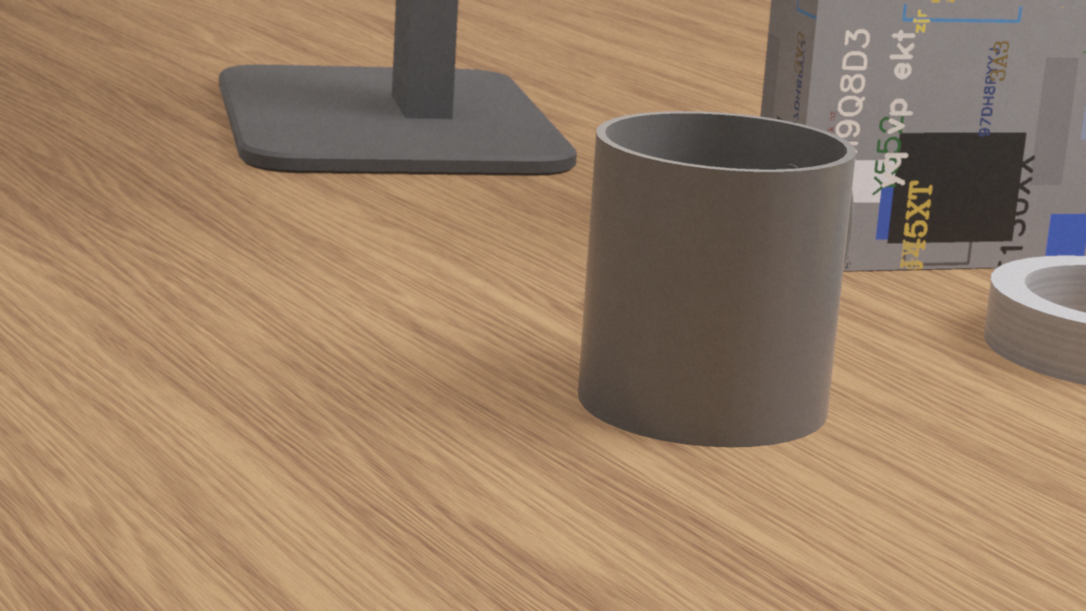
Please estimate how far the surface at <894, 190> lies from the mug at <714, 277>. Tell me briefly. Around 0.249 m.
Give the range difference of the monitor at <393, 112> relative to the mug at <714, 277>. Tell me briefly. Roughly 0.436 m.
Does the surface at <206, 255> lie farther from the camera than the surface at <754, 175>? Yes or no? yes
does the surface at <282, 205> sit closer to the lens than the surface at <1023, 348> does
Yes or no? no
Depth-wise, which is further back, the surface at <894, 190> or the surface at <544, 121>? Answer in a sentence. The farther one is the surface at <544, 121>.
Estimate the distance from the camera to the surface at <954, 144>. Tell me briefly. Roughly 0.933 m.
